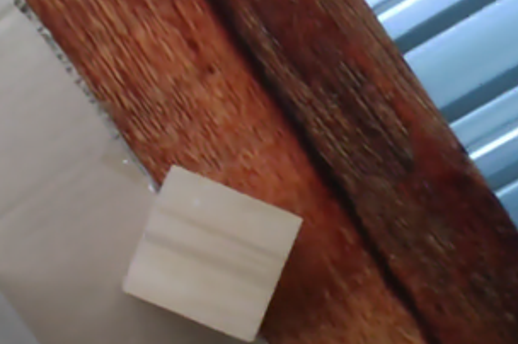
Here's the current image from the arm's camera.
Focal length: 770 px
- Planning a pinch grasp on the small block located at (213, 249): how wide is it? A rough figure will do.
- 6 cm
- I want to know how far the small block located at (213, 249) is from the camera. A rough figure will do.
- 32 cm
